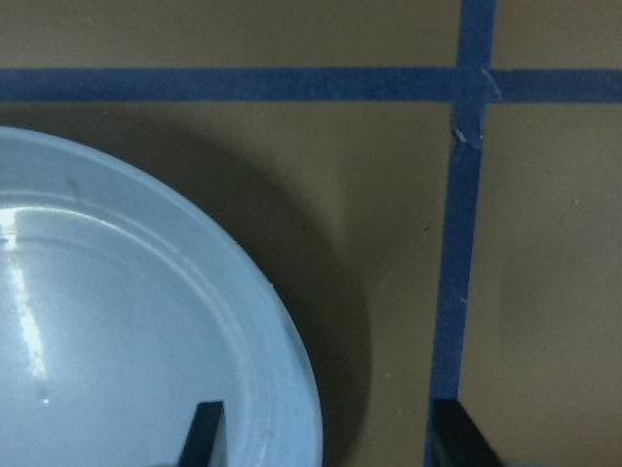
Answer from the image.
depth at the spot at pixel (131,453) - 20.5 cm
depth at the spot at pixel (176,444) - 20.4 cm
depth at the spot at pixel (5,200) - 17.8 cm
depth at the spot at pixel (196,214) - 17.0 cm
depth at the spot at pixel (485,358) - 19.6 cm
